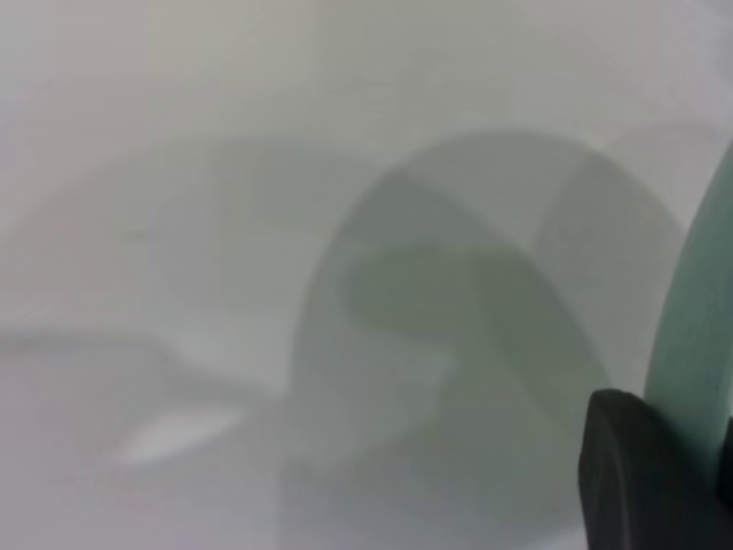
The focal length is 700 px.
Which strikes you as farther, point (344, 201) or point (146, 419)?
point (344, 201)

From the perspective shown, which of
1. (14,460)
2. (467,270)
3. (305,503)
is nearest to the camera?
(14,460)

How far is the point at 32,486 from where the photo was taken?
17.3cm

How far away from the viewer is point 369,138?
229 millimetres

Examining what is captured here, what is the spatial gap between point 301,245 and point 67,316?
0.222 ft

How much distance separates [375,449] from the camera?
0.703ft

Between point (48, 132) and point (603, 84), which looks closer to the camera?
point (48, 132)

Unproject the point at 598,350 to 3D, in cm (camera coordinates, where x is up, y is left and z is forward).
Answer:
(-2.5, -8.3, 26.0)

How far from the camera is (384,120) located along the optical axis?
23.3 cm

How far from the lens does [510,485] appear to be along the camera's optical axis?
23.4 centimetres

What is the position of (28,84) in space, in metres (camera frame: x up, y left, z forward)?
(0.052, 0.090, 0.185)

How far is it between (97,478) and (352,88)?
0.14 meters

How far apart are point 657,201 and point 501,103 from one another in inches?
3.19

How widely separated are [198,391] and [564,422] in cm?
12.9

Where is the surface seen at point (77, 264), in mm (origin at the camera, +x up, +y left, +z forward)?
(5, 77, 184)

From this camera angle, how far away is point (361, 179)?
0.23 m

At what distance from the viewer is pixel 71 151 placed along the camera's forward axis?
0.615 ft

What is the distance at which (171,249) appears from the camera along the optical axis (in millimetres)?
195

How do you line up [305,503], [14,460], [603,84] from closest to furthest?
[14,460] → [305,503] → [603,84]

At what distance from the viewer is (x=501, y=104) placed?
258mm

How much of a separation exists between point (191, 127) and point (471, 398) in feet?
0.40

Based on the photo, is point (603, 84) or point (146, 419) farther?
point (603, 84)

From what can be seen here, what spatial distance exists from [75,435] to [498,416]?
0.13 meters
